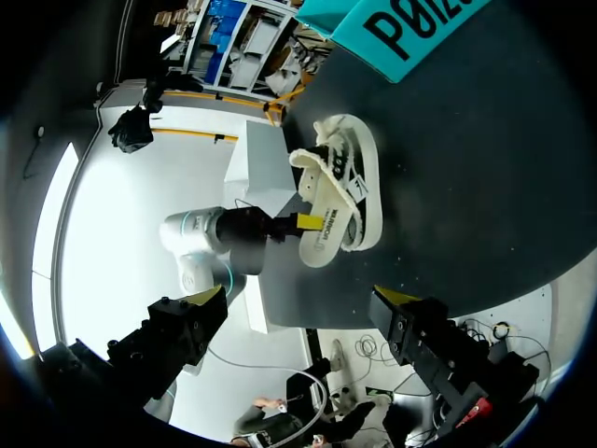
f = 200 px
Question: Tell me the distance between the camera and the shoe at (x=340, y=187).
Answer: Depth: 27.0 cm.

Question: Range to the point at (x=143, y=297)?
Answer: About 109.7 cm from the camera.

Question: What's the camera's distance to the point at (x=238, y=61)?
Answer: Around 149.8 cm.

